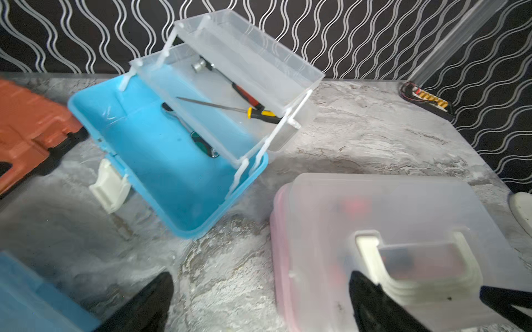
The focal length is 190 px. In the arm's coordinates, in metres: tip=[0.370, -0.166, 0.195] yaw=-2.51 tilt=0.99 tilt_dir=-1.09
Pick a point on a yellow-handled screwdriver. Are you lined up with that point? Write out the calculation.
Yellow-handled screwdriver: at (265, 115)
Going straight down, the gripper lands at: (233, 266)
Error right in the image ≈ 0.032 m
Error up in the image ≈ 0.205 m
Image right, in the arm's axes = (cos(yaw), sin(yaw)) = (cos(-2.51), sin(-2.51)) = (-0.807, -0.590)
Image up, in the arm's axes = (-sin(yaw), cos(yaw)) = (0.590, -0.807)
Move = error right × image right + error up × image up = 0.032 × (-0.807, -0.590) + 0.205 × (0.590, -0.807) = (0.095, -0.184) m
Target = tip + move = (0.370, -0.166) + (0.095, -0.184) = (0.465, -0.350) m
Distance to move = √(0.095² + (-0.184)²) = 0.207 m
Lined up (within 0.02 m)? 0.207 ≥ 0.02, so no
